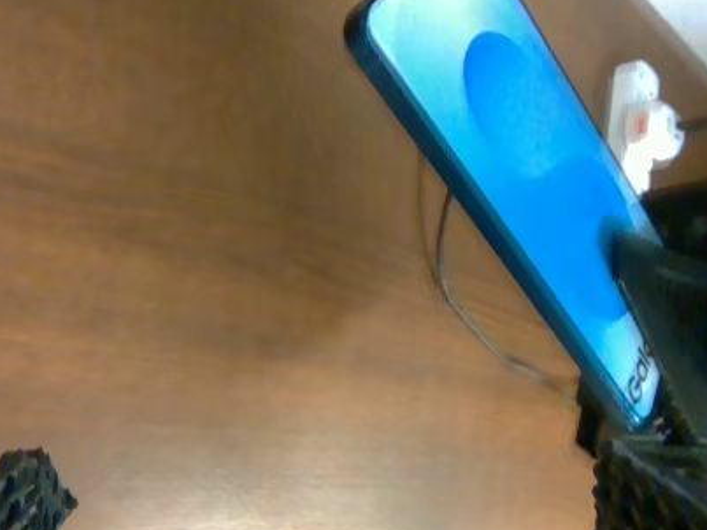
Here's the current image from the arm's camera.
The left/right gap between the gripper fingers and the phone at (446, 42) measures 31 mm to the right.
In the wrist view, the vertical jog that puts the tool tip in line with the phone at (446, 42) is 62 mm up.
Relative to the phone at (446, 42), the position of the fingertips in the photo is lower.
